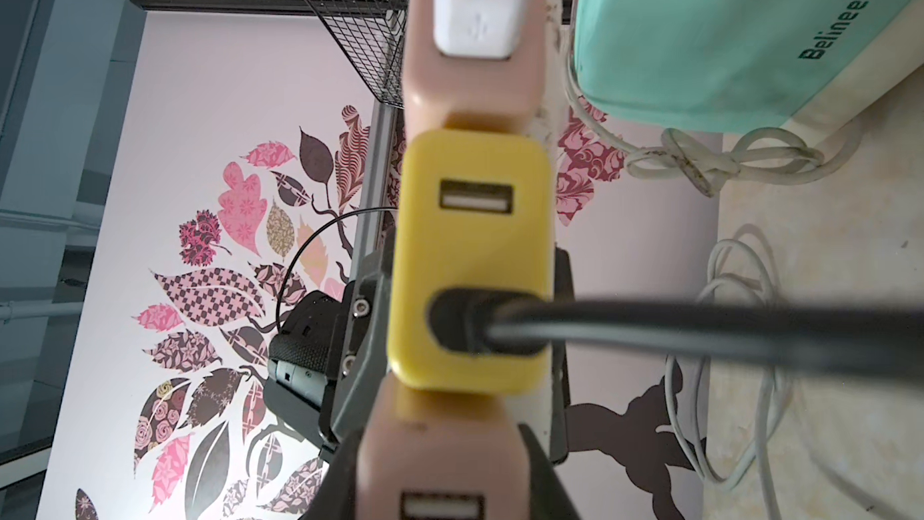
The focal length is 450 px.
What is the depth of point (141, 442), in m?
0.689
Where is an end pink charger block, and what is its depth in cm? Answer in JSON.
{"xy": [440, 478], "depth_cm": 6.5}
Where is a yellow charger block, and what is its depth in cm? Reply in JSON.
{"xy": [471, 255], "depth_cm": 7.0}
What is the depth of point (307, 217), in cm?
68.9
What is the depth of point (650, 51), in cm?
28.9
